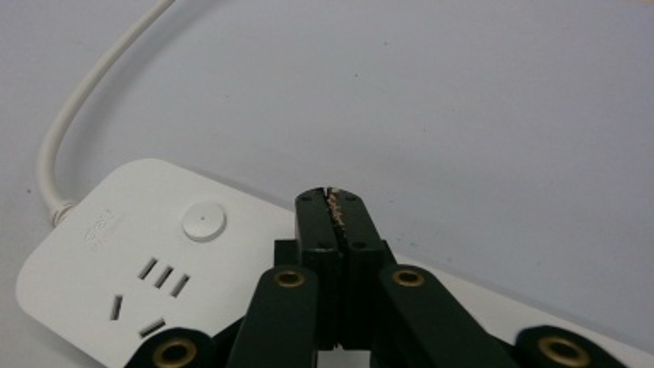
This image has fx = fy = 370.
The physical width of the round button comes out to 14 millimeters.
